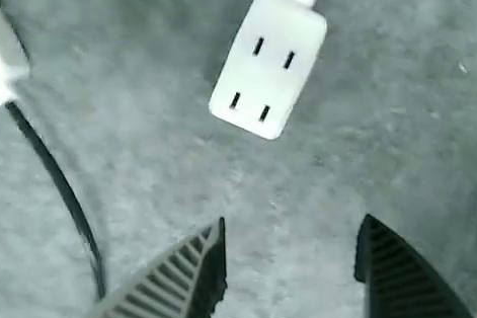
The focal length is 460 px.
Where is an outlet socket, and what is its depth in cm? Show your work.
Location: (268, 78)
Edges: (235, 39), (310, 72)
Apparent size = √((310 - 235)² + (72 - 39)²) = 82 px
Actual size ≈ 3.0 cm
Distance from the camera = focal length × actual size / apparent size = 460 × 3.0 / 82 = 16.8 cm
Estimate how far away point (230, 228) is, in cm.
21.1
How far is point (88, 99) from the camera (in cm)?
19.8
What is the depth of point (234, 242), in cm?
21.2
